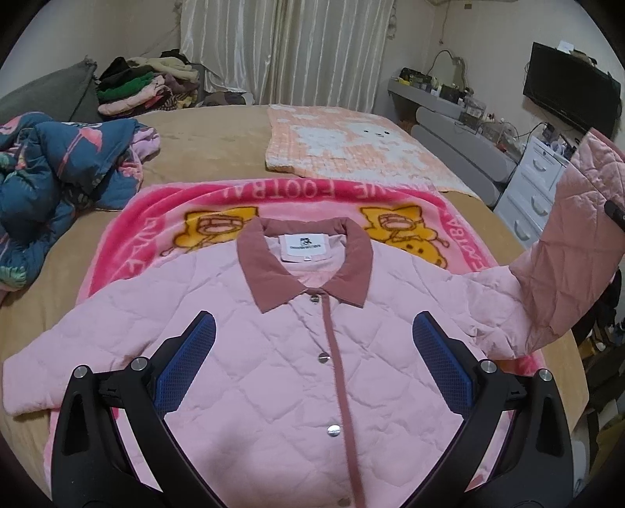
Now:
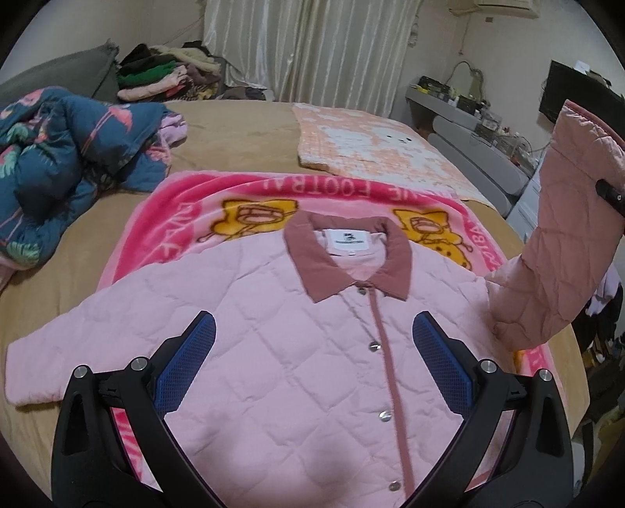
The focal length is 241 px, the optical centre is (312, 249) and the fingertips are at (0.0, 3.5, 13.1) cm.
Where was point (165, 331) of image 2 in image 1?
[124, 343]
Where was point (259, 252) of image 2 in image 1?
[211, 263]
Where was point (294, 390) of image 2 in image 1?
[239, 402]
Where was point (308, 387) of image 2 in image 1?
[252, 398]
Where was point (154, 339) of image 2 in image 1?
[115, 352]
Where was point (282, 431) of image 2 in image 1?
[225, 441]
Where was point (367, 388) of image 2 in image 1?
[313, 401]
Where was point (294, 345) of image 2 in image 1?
[240, 356]
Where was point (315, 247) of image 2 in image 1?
[264, 255]
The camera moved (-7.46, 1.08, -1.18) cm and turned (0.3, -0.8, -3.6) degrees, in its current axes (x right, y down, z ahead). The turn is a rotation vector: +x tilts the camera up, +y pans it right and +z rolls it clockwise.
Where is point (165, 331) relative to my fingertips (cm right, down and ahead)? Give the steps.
Match in image 1: (124, 343)
Lens distortion: too large to triangulate
Depth by eye ≈ 24.6 cm
Right of the camera ≈ -18.3 cm
Down from the camera ≈ 10.2 cm
Offset = (right, down, depth) - fingertips = (-18.3, 10.2, 24.6) - (0.0, 3.5, 13.1) = (-18.3, 6.7, 11.5) cm
Between the fingers? no
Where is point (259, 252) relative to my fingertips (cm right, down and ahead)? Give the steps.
Match in image 1: (211, 263)
Lens distortion: too large to triangulate
Depth by eye ≈ 38.3 cm
Right of the camera = (x - centre x) * depth / focal length = (259 - 312) * 38.3 / 241 = -8.4 cm
Down from the camera = (y - centre y) * depth / focal length = (252 - 249) * 38.3 / 241 = 0.5 cm
Offset = (right, down, depth) - fingertips = (-8.4, 0.5, 38.3) - (0.0, 3.5, 13.1) = (-8.4, -3.0, 25.2) cm
Between the fingers? no
